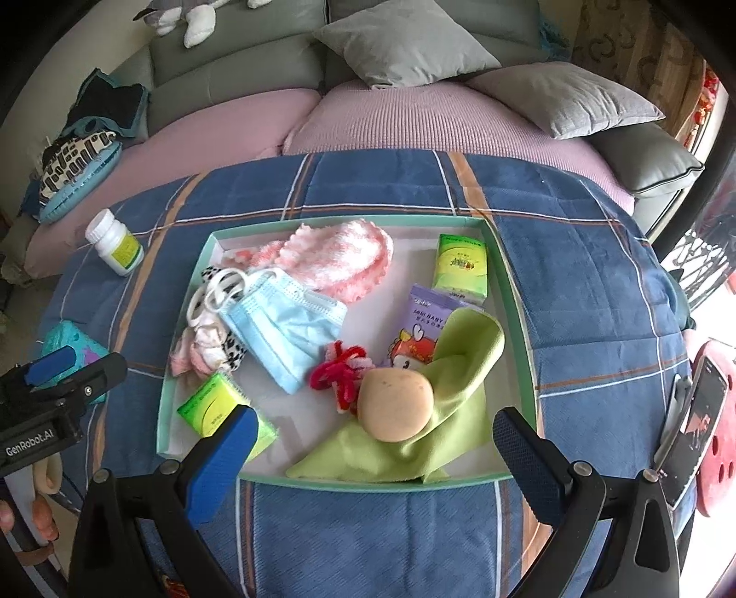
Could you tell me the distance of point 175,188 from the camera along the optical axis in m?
0.373

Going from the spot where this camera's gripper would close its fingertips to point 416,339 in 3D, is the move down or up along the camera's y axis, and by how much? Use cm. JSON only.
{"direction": "up", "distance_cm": 2.5}

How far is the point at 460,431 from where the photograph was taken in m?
0.184

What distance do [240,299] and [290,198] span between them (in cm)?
19.6

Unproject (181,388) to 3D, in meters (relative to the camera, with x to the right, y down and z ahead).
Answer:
(-0.170, 0.057, 0.205)

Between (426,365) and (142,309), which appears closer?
(426,365)

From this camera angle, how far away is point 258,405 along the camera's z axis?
0.209m

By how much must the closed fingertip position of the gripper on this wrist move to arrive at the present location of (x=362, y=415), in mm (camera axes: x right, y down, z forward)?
(-8, 22, 46)

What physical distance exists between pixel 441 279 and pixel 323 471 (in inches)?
6.87

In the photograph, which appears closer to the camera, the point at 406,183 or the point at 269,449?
the point at 269,449

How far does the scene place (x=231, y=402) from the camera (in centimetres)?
17.1

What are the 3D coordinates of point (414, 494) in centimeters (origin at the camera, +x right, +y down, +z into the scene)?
(3.0, 12.3, 17.6)

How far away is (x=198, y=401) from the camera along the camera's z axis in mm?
162

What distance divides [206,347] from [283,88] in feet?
3.072

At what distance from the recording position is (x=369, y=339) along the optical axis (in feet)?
0.753

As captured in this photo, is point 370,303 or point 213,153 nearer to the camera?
point 370,303

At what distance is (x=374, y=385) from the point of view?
0.568 ft

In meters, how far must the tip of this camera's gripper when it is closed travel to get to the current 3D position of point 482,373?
0.078

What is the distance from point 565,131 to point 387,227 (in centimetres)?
46.3

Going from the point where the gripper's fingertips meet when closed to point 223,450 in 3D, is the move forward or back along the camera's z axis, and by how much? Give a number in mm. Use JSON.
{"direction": "back", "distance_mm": 54}

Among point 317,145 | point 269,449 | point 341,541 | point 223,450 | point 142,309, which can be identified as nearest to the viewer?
point 223,450

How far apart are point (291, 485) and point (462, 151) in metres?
0.498

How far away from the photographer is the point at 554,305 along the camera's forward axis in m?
0.232

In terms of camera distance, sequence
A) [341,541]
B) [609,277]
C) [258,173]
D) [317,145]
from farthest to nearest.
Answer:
[317,145] → [258,173] → [609,277] → [341,541]

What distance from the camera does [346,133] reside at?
1.382 ft

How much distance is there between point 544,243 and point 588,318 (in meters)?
0.098

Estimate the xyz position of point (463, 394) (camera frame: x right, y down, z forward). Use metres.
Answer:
(0.058, 0.045, 0.172)
